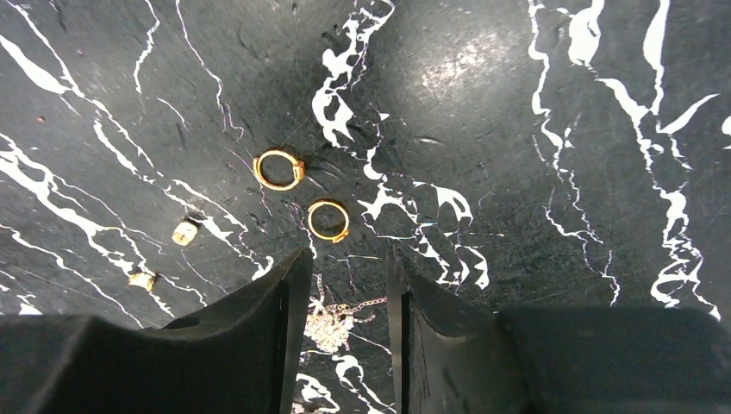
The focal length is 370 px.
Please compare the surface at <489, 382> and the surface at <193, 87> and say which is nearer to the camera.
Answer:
surface at <489, 382>
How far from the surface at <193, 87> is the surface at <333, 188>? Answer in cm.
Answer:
7.7
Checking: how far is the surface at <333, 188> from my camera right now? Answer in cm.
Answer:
18.8
